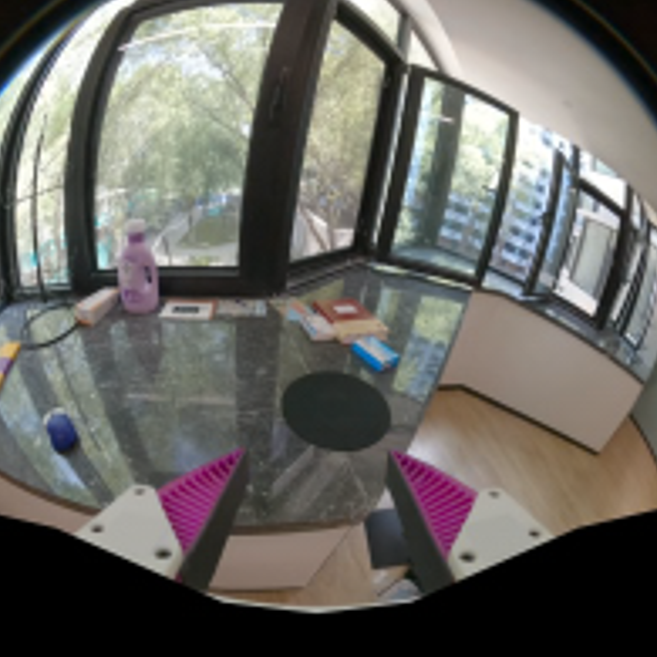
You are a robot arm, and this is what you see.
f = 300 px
pixel (x=186, y=267) camera depth (millimeters) ... 855
sensor-to-pink bottle at pixel (x=139, y=274) distance (millimeters) ... 693
the pink bottle at pixel (x=139, y=274) to pixel (x=180, y=439) straight line (millimeters) ... 515
pixel (x=180, y=439) distance from viewpoint (millimeters) ... 425
viewer distance to pixel (x=173, y=119) (millimeters) ... 609
larger camera distance pixel (x=550, y=335) or pixel (x=89, y=267) ... pixel (x=550, y=335)
viewer distance to pixel (x=379, y=288) (millimeters) ... 1225
depth reading for pixel (x=362, y=530) (millimeters) ... 1092
